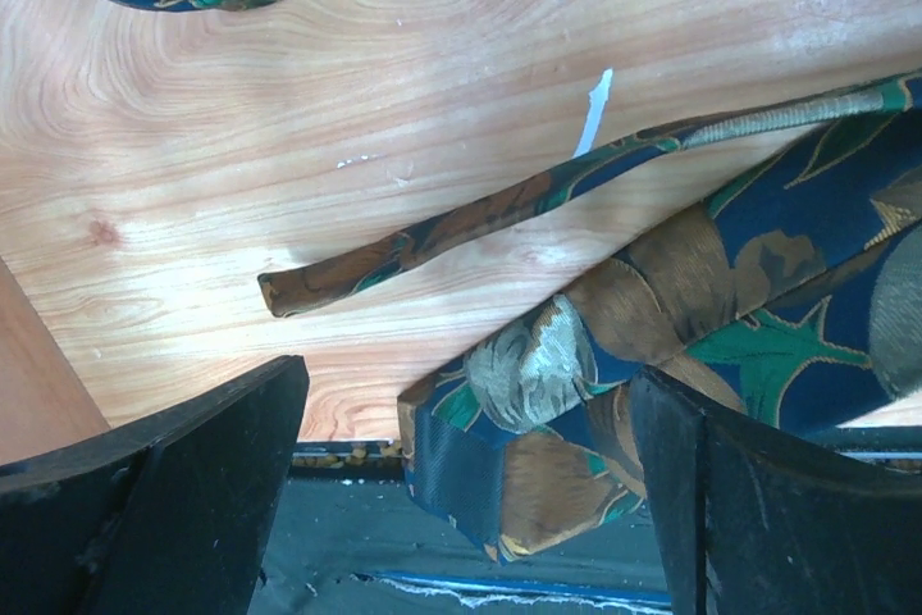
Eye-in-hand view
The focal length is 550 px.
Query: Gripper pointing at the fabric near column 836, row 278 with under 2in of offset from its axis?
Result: no
